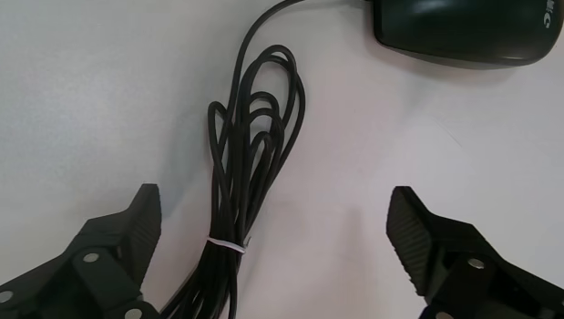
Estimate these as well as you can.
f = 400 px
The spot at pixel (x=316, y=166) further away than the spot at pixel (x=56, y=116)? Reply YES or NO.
YES

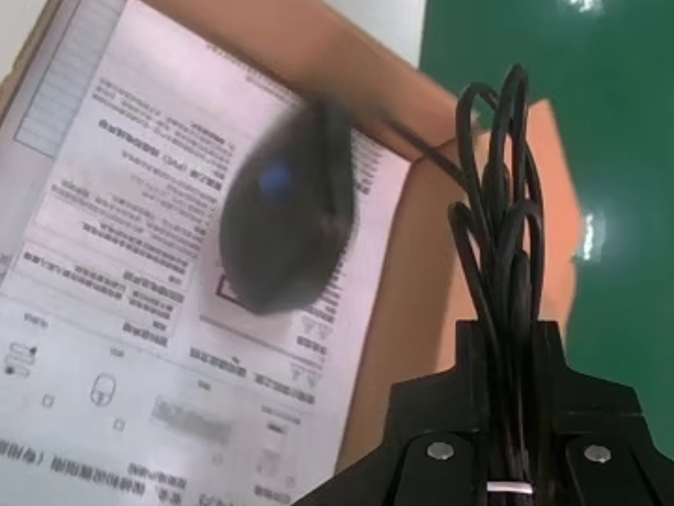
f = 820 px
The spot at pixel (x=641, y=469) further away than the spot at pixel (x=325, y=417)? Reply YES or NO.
NO

